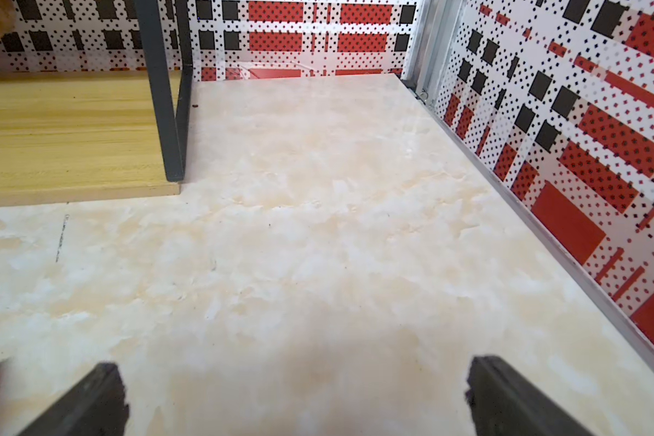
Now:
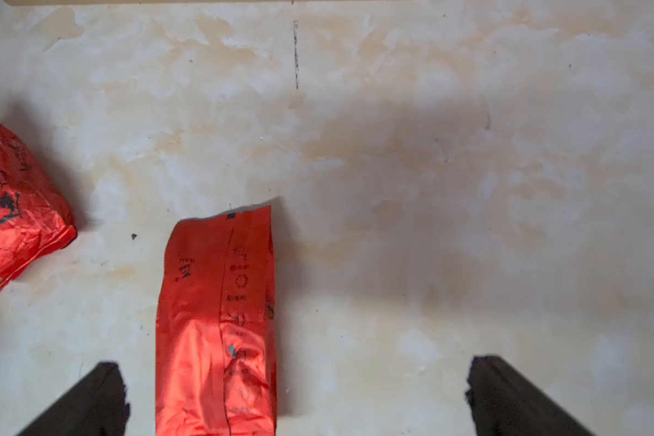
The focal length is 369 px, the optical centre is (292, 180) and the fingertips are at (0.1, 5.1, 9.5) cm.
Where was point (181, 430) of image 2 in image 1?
out of view
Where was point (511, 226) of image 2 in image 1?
[230, 338]
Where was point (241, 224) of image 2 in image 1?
out of view
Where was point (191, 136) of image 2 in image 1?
out of view
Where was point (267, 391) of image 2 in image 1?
out of view
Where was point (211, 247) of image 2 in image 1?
out of view
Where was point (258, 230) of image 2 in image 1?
out of view
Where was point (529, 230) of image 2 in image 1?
[244, 338]
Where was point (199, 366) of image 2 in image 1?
out of view
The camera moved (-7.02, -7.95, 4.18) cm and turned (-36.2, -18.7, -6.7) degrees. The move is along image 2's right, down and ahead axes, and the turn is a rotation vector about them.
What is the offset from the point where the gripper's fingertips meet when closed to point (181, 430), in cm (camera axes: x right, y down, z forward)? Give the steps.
Same point in image 1: out of view, so can't triangulate
Estimated depth ≈ 16.6 cm
Right of the camera ≈ -5.0 cm
Down from the camera ≈ 10.5 cm
Offset = (right, down, depth) - fingertips = (-5.0, 10.5, 16.6) - (0.1, 5.1, 9.5) = (-5.1, 5.4, 7.1) cm
Is that point where the fingertips would close? no
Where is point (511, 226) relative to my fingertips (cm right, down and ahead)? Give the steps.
Same point in image 1: (230, 338)
Lens distortion: small
Corrected for the turn = (230, 338) rotated by (36.2, 18.7, 6.7) degrees = (352, 92)
Disparity in x = 352 - 511 = -159 px
Pixels from centre = 352 - 292 = 60 px
Depth = (focal length * move right - pixels from centre * move ahead) / disparity = (369 * (-7.02) - 60 * 4.18) / (-159) = (-2590.38 - 250.8) / (-159) = -2841.18 / (-159) = 17.9 cm
Right of the camera = (x - centre x) * depth / focal length = (511 - 292) * 17.9 / 369 = 10.6 cm
Down from the camera = (y - centre y) * depth / focal length = (226 - 180) * 17.9 / 369 = 2.2 cm
Offset = (right, down, depth) - fingertips = (10.6, 2.2, 17.9) - (0.1, 5.1, 9.5) = (10.5, -2.9, 8.4) cm
Is that point where the fingertips would close? no
